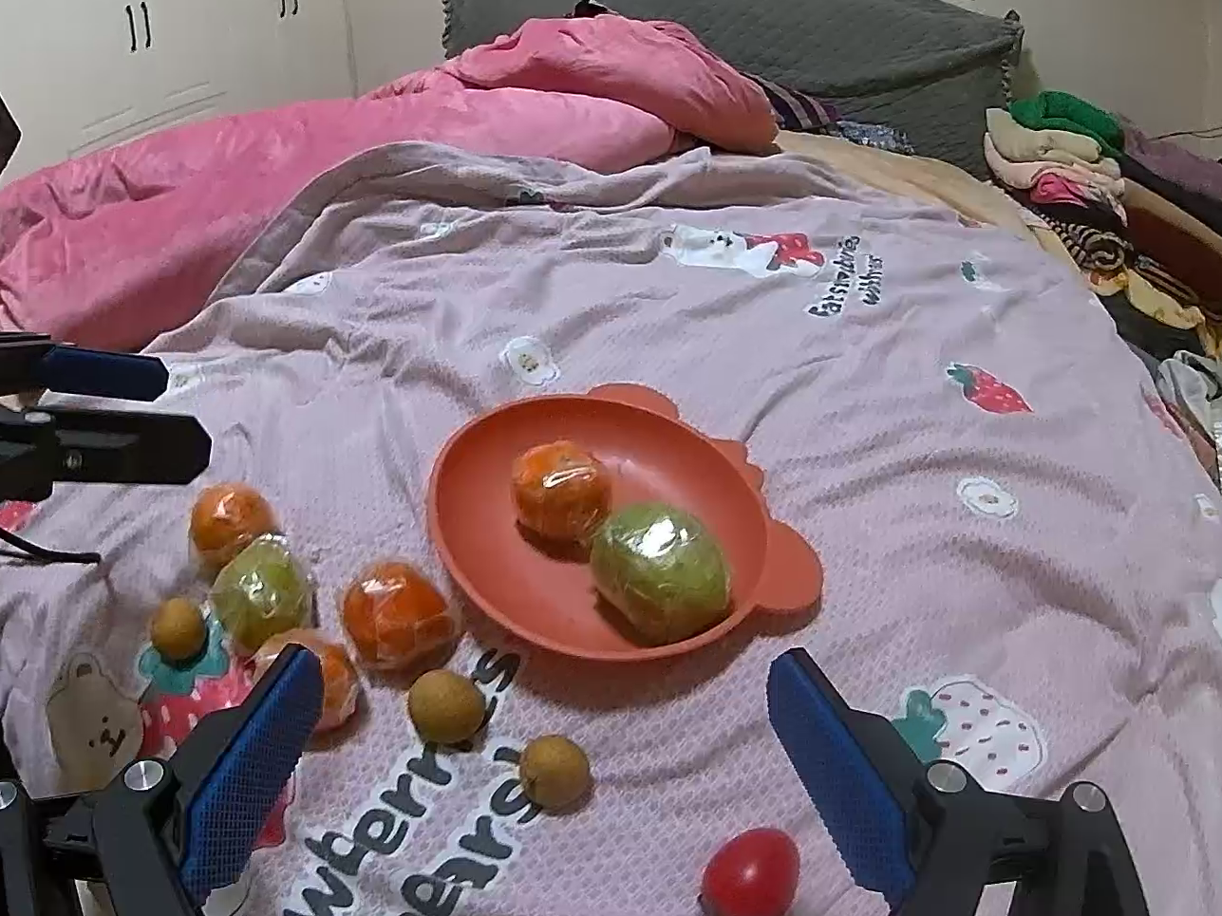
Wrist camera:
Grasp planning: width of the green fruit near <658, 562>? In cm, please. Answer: Somewhere near 4.2cm.
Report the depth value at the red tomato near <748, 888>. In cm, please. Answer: I'd estimate 12.8cm.
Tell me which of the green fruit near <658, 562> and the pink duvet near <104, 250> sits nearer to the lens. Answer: That would be the green fruit.
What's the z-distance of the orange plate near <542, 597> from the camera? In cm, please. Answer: About 22.7cm from the camera.
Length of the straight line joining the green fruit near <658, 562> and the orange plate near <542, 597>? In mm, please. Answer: About 54mm apart.
